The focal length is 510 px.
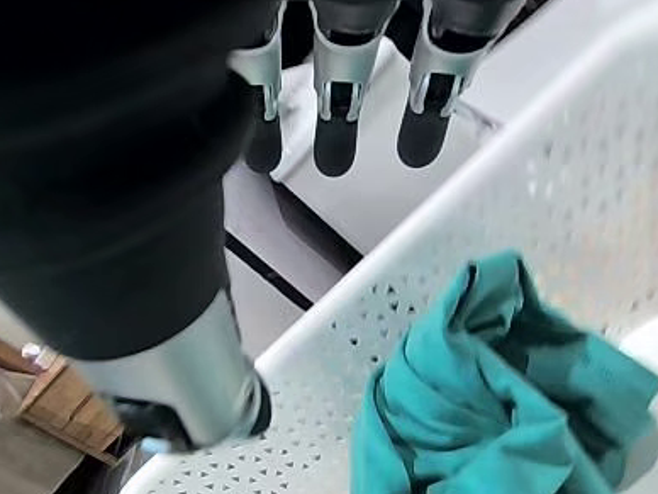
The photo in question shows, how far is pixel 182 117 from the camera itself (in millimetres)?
60

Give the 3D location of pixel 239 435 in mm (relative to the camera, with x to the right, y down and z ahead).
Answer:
(-21, 45, 119)

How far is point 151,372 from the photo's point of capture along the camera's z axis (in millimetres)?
94

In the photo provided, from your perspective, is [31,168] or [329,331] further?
[329,331]

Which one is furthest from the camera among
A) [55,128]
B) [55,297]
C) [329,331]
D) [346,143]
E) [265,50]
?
[329,331]

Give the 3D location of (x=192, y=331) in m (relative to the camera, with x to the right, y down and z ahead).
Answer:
(-0.025, 0.016, 0.091)

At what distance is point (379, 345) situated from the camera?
27.7cm

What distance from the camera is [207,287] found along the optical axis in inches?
3.48

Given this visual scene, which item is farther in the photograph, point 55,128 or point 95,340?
point 95,340

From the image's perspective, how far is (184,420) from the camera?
10.7 cm

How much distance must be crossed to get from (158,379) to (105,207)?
4.7cm

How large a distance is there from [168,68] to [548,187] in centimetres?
24.0

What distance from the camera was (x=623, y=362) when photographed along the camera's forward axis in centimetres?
23.2

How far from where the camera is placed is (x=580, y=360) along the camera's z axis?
0.237 meters

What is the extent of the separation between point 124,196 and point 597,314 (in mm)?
291

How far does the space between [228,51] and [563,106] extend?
22.5 centimetres

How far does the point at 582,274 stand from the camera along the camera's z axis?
0.927ft

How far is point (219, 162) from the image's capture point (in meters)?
0.066

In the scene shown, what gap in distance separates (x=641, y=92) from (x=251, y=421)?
0.230 m

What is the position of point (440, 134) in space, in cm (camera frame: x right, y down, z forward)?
(3.8, -3.9, 18.4)

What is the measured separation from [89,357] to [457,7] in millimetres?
113

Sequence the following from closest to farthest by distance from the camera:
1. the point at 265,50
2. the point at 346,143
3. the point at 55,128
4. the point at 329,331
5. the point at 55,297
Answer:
the point at 55,128 < the point at 55,297 < the point at 265,50 < the point at 346,143 < the point at 329,331

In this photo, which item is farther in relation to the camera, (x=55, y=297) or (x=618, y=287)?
(x=618, y=287)
